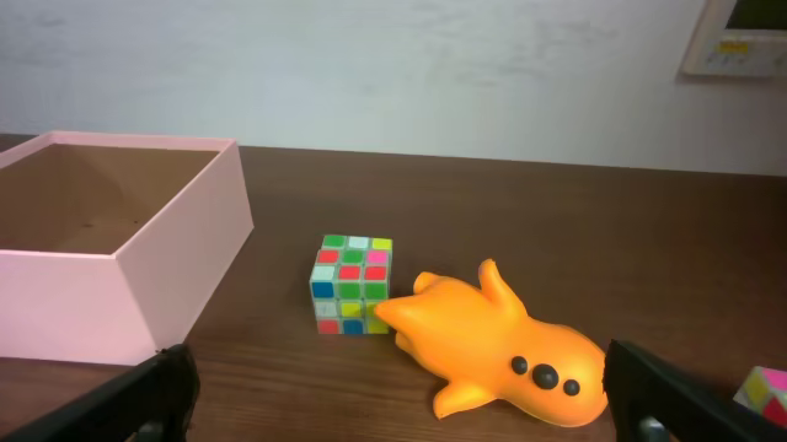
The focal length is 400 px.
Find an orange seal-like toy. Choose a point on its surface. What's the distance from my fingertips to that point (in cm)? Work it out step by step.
Where the fingertips would meet: at (389, 365), depth ≈ 9.5 cm
Orange seal-like toy: at (498, 344), depth ≈ 24.6 cm
Ahead = object depth − fingertip depth = 24.6 − 9.5 = 15.1 cm
Right of the fingertips ≈ 6.7 cm
Down from the fingertips ≈ 4.2 cm
Straight-line distance = √(ahead² + right² + down²) = √(15.1² + 6.7² + 4.2²) = 17.0 cm
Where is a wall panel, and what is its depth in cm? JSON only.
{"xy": [737, 38], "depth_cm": 49.4}
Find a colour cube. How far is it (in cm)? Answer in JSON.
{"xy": [351, 283], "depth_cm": 28.8}
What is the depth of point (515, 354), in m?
0.24
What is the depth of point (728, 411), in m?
0.06
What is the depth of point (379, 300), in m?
0.30
